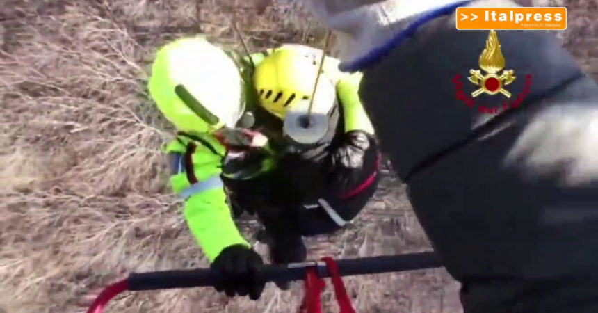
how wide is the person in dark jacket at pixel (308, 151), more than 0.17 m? yes
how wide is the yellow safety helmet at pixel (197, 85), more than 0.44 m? no
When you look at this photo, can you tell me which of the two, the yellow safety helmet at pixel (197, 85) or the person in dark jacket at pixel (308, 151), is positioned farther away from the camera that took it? the person in dark jacket
